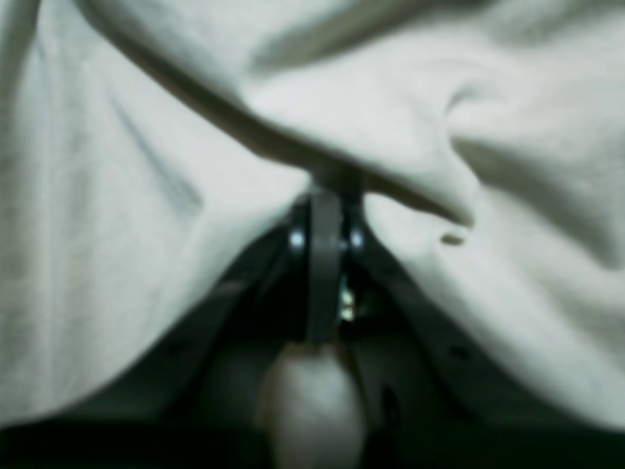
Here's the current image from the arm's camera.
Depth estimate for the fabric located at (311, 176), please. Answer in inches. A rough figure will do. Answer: 5 in
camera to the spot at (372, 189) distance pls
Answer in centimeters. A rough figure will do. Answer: 12 cm
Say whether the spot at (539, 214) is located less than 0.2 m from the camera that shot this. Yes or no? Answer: yes
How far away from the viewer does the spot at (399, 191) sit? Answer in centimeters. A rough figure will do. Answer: 12 cm
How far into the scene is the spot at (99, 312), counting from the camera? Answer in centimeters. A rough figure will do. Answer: 12 cm
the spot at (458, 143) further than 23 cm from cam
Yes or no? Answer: no
